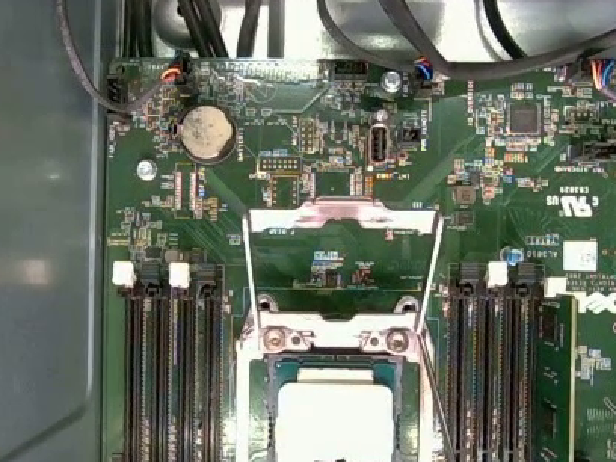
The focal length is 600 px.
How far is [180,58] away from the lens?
0.219 metres

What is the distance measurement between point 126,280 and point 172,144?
0.185ft

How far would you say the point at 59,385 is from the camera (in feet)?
0.652

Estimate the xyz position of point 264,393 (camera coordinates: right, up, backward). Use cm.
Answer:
(-1.7, -6.3, -22.8)

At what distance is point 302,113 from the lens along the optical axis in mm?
234

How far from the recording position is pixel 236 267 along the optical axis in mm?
232

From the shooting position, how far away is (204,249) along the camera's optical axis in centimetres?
23.2

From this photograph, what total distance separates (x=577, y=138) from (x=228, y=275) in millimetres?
146

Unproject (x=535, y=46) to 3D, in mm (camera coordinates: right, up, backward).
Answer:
(93, 76, -247)

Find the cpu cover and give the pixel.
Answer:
(343, 210)

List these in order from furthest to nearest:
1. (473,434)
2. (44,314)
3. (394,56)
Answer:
1. (394,56)
2. (473,434)
3. (44,314)

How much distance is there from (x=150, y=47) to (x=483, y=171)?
5.71 inches

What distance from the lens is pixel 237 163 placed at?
0.767ft

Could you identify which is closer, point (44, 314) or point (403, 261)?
point (44, 314)

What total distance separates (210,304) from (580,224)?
14.6 centimetres

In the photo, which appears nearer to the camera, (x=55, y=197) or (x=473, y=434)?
(x=55, y=197)

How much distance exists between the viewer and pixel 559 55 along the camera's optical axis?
22.4 cm

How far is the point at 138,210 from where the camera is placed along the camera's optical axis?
0.234m
